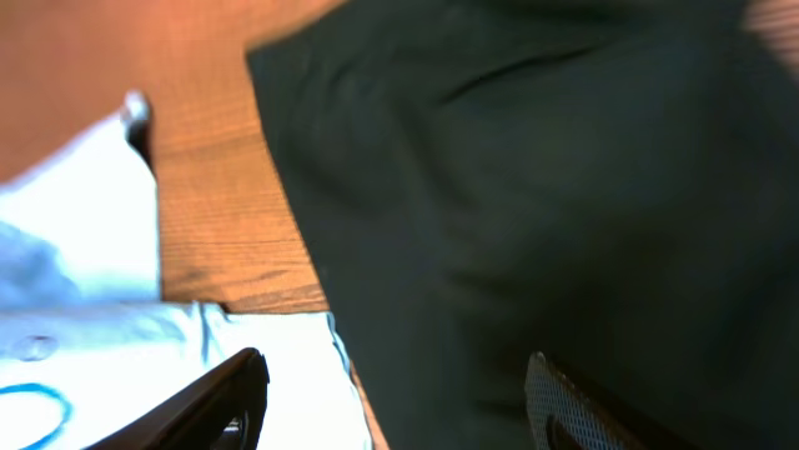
Operator: If you faced the camera, which of your ears, left or right, would be farther from the cloth @ (115, 355)? Answer in JSON.
Robot: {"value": "left"}
Operator: Starting from the middle of the photo, should the arm slide left or right to touch the cloth @ (115, 355)? Answer in JSON.
Robot: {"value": "left"}
